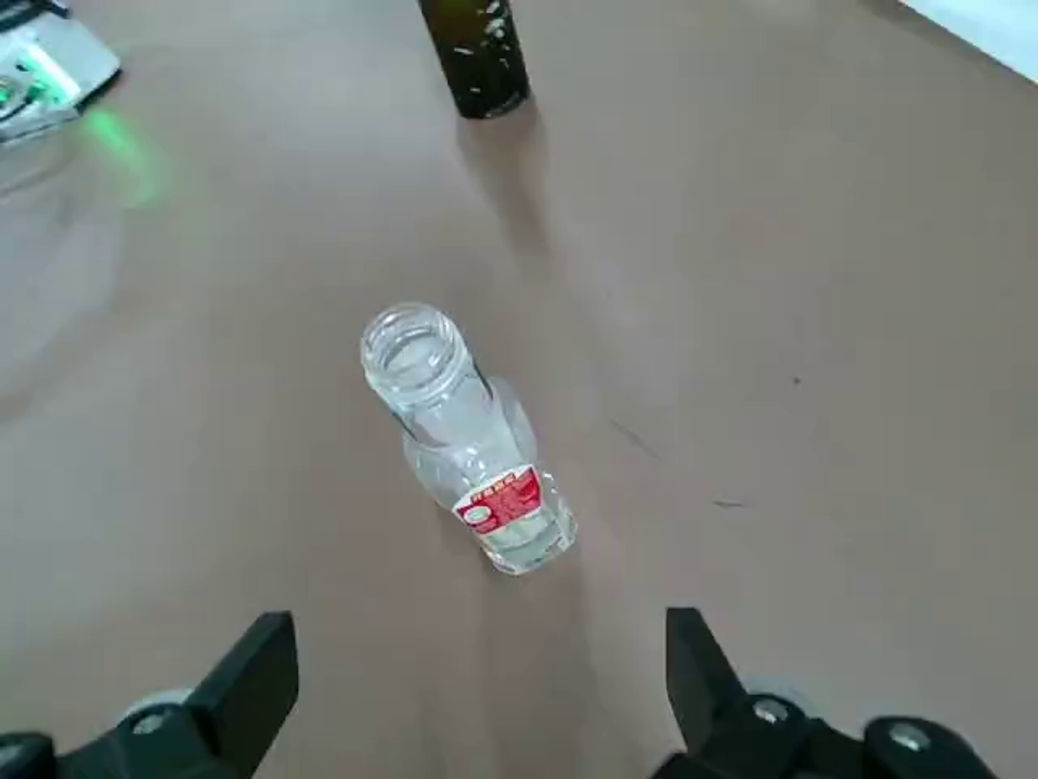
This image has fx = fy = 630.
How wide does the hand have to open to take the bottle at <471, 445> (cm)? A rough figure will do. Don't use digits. six centimetres
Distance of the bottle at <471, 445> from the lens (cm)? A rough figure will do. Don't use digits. twenty-eight centimetres
